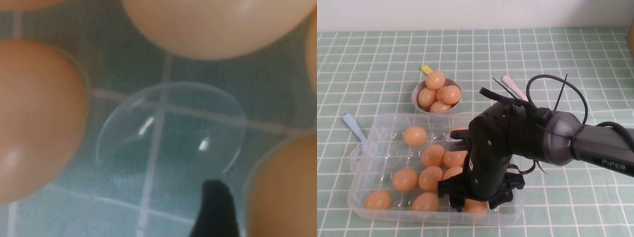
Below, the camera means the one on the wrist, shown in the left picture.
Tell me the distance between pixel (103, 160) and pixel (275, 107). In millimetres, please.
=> 59 mm
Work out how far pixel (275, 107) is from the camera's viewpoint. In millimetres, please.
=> 136 mm
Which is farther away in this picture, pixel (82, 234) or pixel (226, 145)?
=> pixel (82, 234)
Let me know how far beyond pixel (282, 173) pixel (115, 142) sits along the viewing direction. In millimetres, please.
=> 36 mm
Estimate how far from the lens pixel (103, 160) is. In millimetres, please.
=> 153 mm
